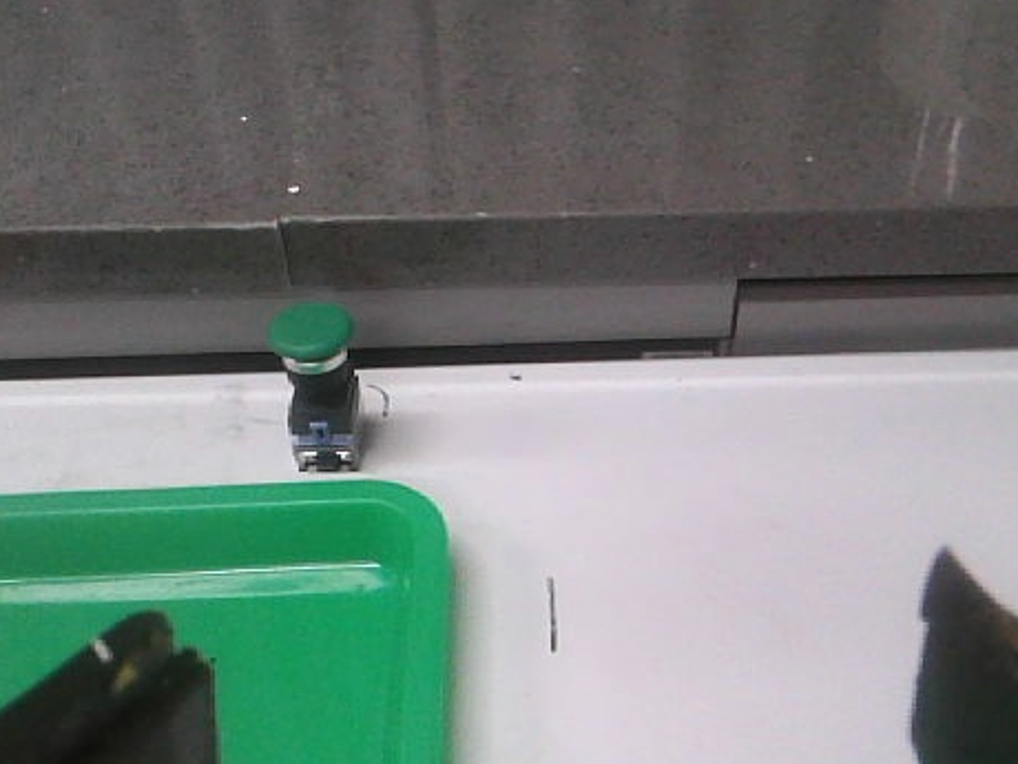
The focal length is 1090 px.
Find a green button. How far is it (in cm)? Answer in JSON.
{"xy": [310, 331], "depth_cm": 48.3}
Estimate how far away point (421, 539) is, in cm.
44.7
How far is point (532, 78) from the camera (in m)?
0.634
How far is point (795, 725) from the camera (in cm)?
41.1
